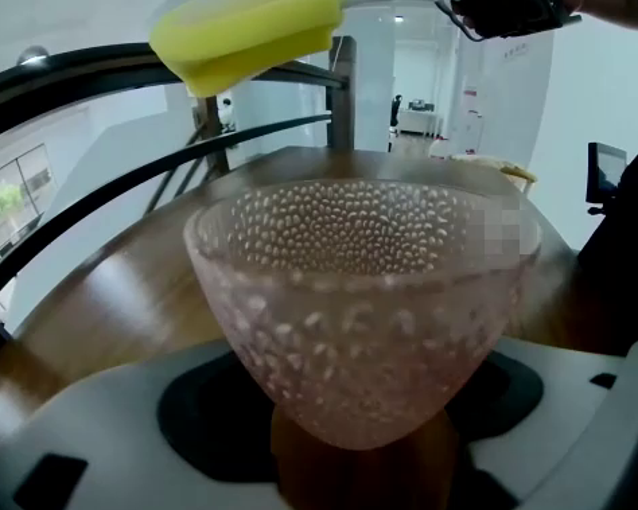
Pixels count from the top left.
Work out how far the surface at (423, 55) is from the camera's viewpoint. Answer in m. 3.393
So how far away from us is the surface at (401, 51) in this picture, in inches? 139.3
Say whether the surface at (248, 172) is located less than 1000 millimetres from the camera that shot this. Yes.
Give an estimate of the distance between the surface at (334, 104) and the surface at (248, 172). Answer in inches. 38.0
